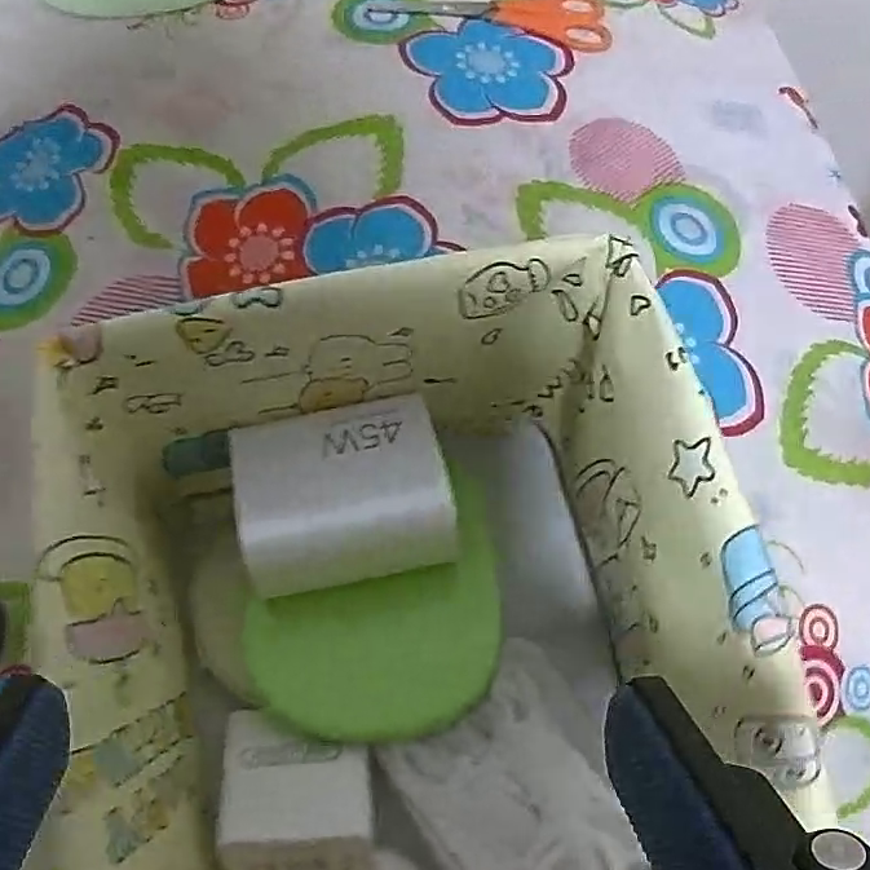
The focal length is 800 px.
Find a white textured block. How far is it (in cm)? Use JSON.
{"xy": [511, 833], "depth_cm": 20.0}
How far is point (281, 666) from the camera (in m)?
0.21
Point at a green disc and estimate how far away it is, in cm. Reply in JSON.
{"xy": [381, 665], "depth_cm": 20.8}
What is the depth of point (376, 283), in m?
0.19
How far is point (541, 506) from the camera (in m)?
0.25
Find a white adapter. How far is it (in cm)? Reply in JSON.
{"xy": [297, 800], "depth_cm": 19.1}
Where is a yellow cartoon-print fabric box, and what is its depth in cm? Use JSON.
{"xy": [110, 497], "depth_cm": 20.0}
